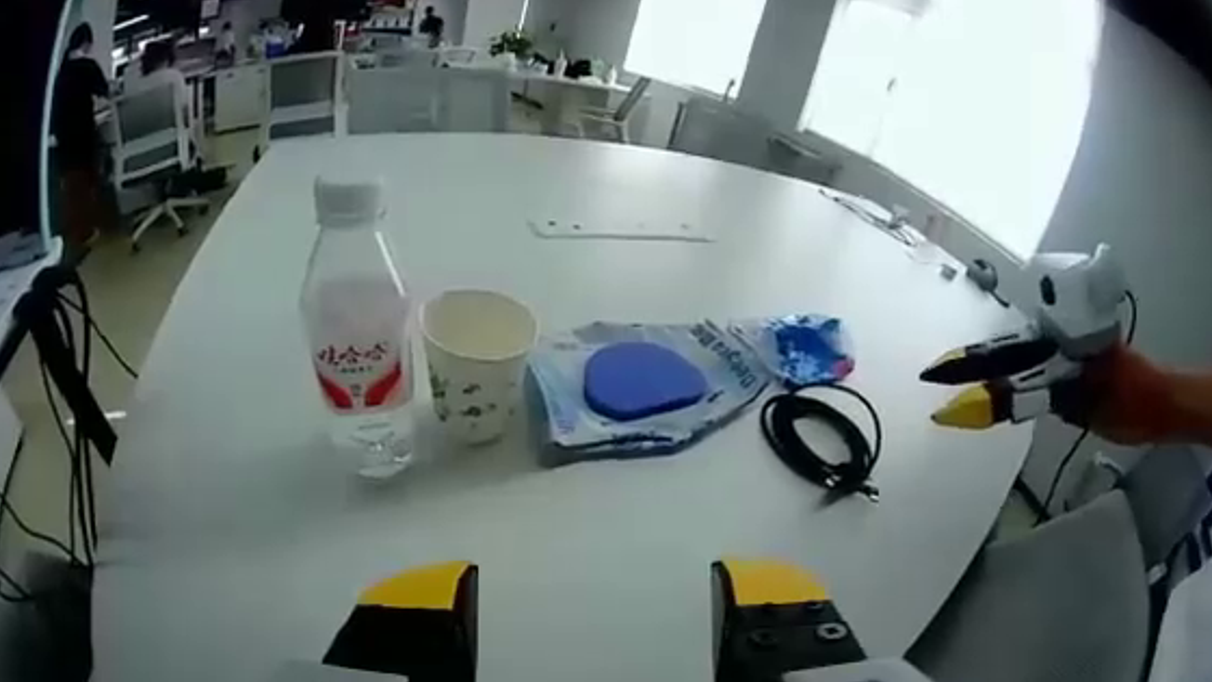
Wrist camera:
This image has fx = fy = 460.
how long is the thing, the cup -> about 9.7cm
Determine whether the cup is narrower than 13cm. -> yes
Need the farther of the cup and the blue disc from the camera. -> the blue disc
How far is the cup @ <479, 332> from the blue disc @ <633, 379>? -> about 13.2cm
